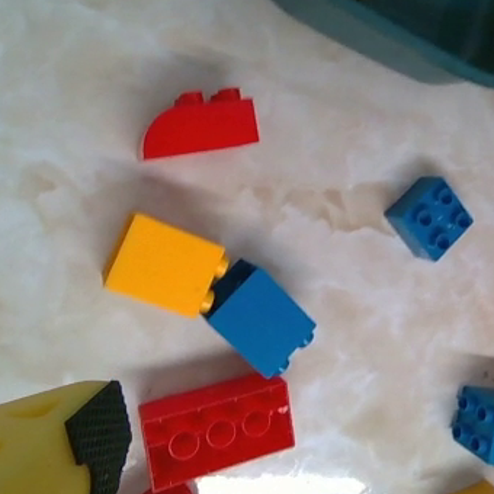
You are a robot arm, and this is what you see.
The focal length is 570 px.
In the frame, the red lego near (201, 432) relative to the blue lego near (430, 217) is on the left.
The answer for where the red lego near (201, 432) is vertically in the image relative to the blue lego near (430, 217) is down.
